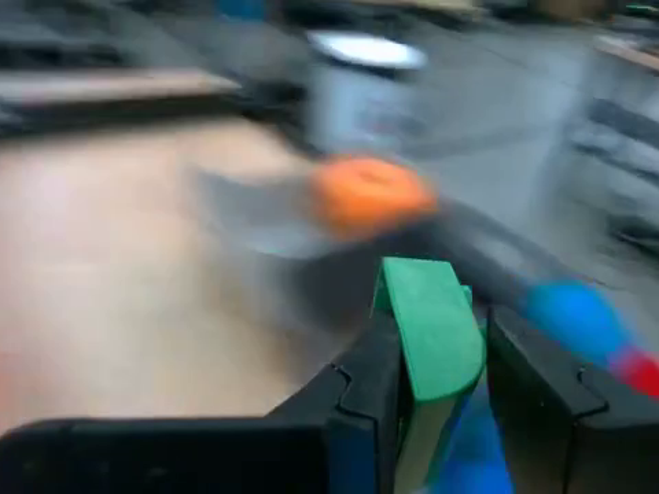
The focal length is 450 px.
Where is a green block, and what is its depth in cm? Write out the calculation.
Location: (420, 294)
Endpoints: (421, 261), (444, 457)
Size in pixels = sqrt((444 - 421)^2 + (457 - 261)^2) = 197 px
Actual size ≈ 4.7 cm
Distance = focal length * actual size / size in pixels = 450 * 4.7 / 197 = 10.7 cm
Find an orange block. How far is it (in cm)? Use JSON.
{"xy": [372, 194], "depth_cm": 36.9}
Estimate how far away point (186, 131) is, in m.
0.56
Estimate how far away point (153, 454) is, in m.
0.04
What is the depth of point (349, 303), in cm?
36.4
